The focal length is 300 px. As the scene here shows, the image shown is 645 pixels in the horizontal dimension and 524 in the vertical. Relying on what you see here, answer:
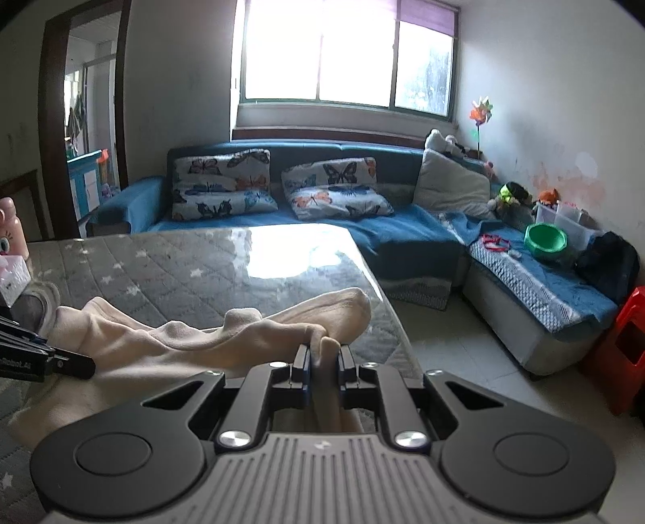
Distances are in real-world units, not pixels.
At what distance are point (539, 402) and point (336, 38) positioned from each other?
298.5 centimetres

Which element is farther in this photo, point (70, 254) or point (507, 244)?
point (507, 244)

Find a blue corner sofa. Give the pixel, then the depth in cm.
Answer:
(403, 233), 144.1 cm

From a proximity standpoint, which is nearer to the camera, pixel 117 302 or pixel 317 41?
pixel 117 302

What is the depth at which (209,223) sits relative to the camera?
1433 mm

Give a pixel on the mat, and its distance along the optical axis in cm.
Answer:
(182, 274), 40.3 cm

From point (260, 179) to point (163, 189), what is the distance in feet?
1.947

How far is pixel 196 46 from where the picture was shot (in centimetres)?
134.2

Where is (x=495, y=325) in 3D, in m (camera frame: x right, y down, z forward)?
(0.840, 0.220, 1.281)

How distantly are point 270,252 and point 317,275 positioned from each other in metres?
0.101

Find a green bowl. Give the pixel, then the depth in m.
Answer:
(546,238), 1.276 m

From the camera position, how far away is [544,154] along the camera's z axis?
1485 mm

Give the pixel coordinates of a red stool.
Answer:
(629, 342)

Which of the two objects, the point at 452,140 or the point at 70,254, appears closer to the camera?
the point at 70,254

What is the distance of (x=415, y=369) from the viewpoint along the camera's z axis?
27.1cm

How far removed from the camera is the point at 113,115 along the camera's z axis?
2764 millimetres

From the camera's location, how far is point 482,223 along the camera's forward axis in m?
1.577

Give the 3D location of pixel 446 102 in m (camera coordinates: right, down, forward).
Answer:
(1.224, -1.774, 2.410)

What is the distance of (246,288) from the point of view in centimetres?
38.2

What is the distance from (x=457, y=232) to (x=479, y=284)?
33.2 cm

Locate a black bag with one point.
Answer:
(609, 262)

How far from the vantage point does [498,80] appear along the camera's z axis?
1.709 m
